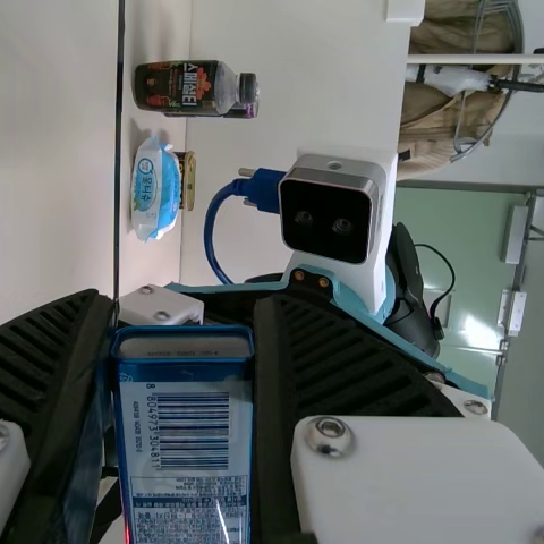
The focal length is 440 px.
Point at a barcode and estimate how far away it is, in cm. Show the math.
Position in the image: (194, 418)
Edge pixels: (159, 431), (229, 431)
Span in pixels = 229 - 159 = 70 px
True span ~ 1.8 cm
Depth = focal length * true span / span in pixels = 440 * 1.8 / 70 = 11.3 cm
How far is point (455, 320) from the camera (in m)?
2.609
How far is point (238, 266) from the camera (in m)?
0.881
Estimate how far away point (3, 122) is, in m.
0.368
